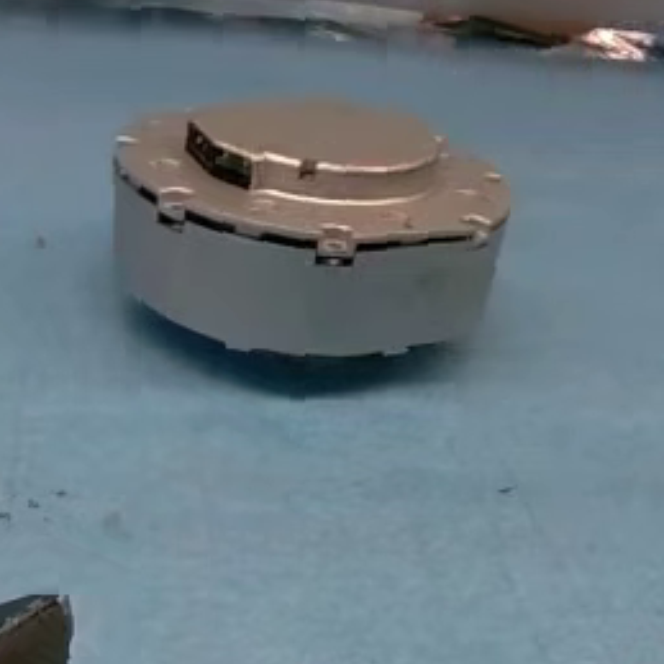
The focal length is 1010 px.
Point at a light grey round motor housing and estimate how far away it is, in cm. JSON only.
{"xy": [285, 226], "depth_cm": 21.0}
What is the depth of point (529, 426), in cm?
23.4
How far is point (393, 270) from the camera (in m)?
0.221
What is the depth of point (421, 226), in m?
0.221
